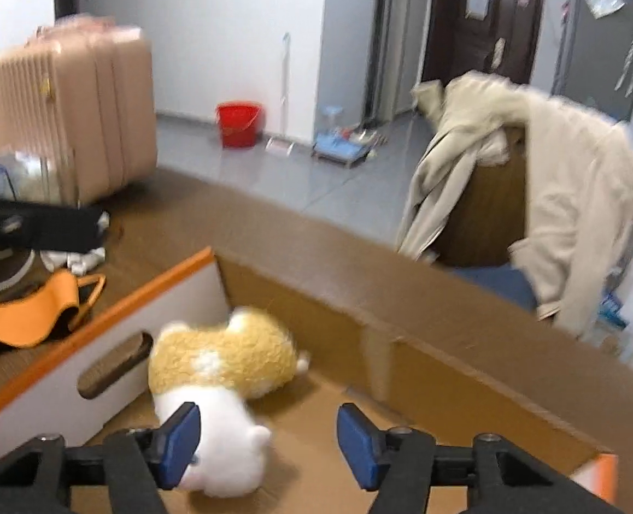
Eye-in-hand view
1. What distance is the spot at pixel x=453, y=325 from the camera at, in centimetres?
37.9 centimetres.
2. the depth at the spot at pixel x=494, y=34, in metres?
3.569 metres.
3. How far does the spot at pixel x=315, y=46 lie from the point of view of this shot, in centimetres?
240.8 centimetres.
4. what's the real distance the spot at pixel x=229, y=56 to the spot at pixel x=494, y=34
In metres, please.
2.818 metres.
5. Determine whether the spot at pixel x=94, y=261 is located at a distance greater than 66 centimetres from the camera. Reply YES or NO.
NO.
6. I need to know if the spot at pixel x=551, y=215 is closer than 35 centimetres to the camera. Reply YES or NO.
NO.
